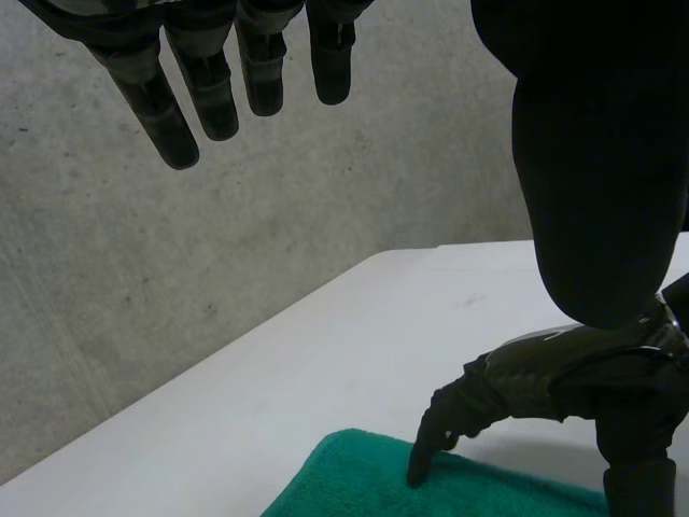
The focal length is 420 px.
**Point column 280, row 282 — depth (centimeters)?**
About 85.0 cm

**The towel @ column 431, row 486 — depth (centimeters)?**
About 29.9 cm

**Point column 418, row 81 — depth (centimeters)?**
About 114.9 cm

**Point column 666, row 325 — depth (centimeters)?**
About 20.7 cm

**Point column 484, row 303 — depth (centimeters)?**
About 57.9 cm

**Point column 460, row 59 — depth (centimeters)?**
About 128.4 cm

